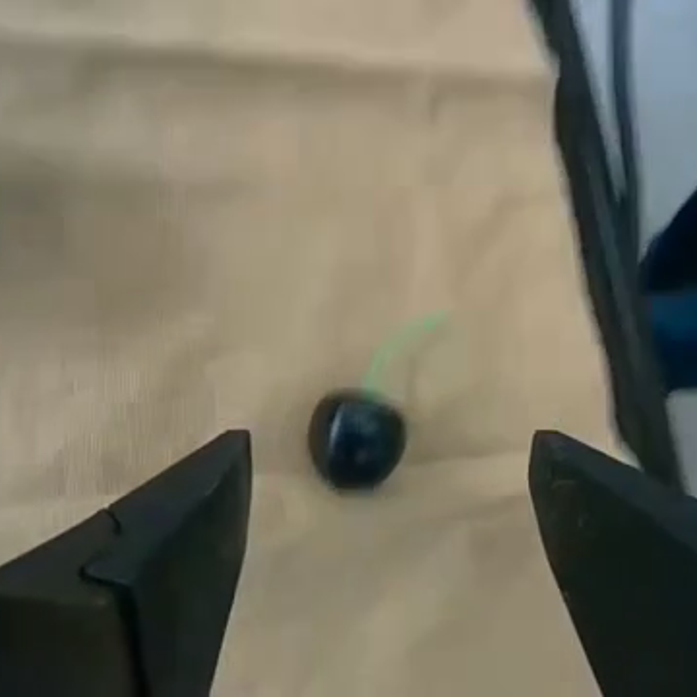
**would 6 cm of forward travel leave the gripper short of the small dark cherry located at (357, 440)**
no

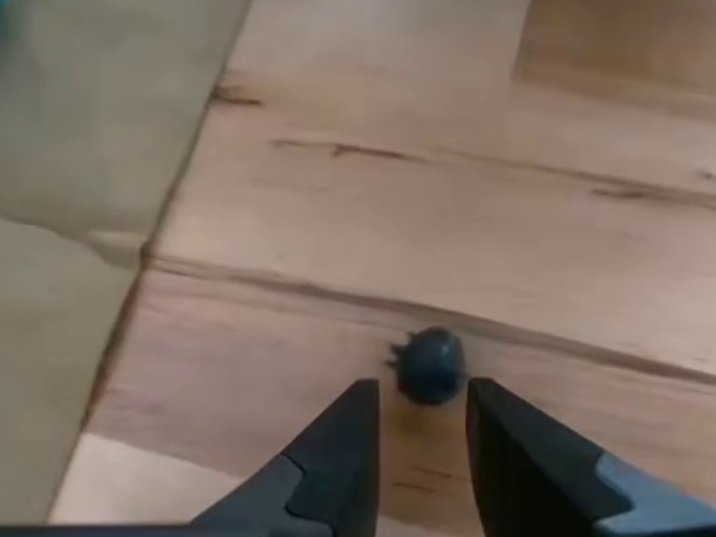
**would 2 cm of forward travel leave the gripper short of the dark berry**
no

